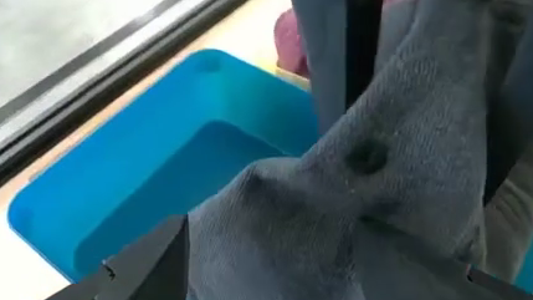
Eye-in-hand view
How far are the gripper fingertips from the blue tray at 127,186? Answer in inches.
8.9 inches

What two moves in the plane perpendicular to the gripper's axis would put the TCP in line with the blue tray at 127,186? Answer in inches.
3.9 inches left, 2.7 inches down

